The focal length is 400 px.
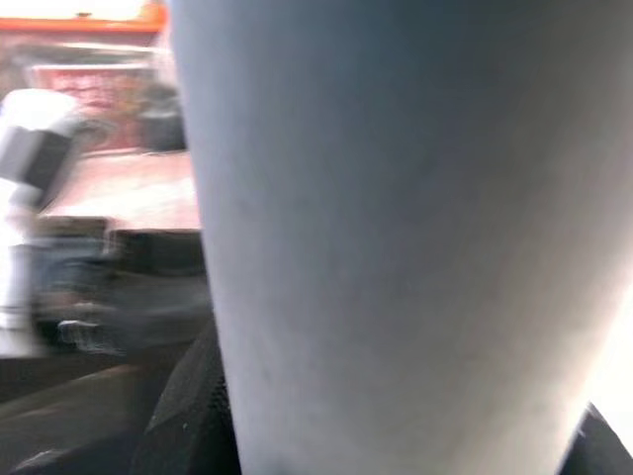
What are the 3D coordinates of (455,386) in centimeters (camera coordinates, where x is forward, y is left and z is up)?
(5.4, -1.9, -2.1)

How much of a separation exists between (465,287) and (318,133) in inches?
0.99

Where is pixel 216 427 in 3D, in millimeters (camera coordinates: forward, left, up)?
(64, 16, -32)

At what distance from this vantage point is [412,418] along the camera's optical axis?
5.7 cm

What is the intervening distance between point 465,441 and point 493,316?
2.2 centimetres

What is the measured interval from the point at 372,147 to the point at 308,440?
0.150 feet

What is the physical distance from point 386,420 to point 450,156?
38 mm

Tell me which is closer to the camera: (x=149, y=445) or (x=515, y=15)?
(x=515, y=15)

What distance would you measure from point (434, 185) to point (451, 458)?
1.69 inches

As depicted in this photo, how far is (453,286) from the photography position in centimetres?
4.8

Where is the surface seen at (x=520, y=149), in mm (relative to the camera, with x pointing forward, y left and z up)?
(42, -21, 9)

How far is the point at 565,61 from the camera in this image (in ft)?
0.13

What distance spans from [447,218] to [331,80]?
0.77 inches

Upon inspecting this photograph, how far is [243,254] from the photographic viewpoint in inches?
2.18

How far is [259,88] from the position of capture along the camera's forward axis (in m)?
0.04

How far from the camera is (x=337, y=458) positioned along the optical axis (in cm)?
6.1

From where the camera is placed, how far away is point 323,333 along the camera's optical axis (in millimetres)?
53

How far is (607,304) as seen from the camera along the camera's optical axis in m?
0.05

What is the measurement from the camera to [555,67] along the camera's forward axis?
0.130 feet
